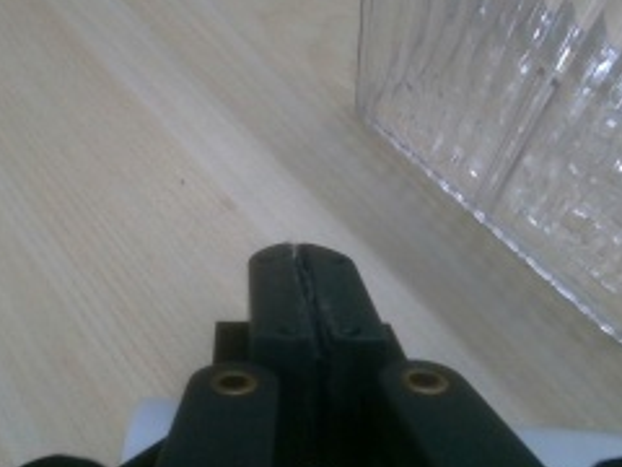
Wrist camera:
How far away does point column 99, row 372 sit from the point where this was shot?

Roughly 12.9 centimetres.

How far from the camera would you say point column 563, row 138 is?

Roughly 11.2 centimetres.

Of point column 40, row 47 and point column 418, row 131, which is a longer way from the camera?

Point column 40, row 47.

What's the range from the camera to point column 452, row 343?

Roughly 13.8 centimetres.

